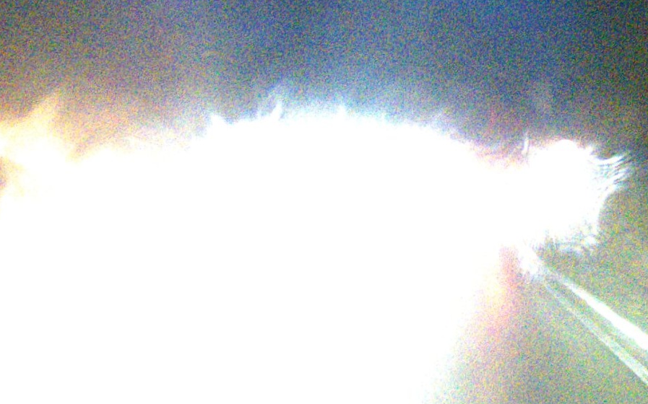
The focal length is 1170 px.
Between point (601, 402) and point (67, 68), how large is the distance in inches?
1217

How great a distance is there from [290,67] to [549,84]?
1521 inches

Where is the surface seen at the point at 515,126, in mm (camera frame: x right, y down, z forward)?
(5453, -2045, 32877)

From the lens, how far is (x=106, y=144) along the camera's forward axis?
37.4 feet

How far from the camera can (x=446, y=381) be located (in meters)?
8.96

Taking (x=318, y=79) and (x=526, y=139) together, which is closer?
(x=526, y=139)

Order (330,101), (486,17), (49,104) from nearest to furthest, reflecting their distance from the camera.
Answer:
(486,17)
(49,104)
(330,101)

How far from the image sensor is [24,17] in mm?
38439

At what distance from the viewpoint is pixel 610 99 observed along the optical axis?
3232cm

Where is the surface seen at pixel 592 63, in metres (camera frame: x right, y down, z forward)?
(7.54, -3.71, 32.25)

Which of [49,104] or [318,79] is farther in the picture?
[318,79]

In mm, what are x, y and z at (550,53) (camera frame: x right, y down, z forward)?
(6376, -4016, 32518)

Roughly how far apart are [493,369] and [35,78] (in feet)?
107

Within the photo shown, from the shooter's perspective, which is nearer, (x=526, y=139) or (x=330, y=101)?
(x=526, y=139)

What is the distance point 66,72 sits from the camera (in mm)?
36837

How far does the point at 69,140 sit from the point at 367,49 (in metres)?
66.3

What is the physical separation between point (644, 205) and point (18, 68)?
1951 cm

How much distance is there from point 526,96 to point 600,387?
80.6 ft

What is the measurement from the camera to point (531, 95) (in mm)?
32727

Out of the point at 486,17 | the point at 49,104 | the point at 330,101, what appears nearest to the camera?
the point at 486,17

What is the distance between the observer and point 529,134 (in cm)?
3280

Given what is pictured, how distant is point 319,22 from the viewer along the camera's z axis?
70373mm

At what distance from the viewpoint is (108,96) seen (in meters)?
36.1
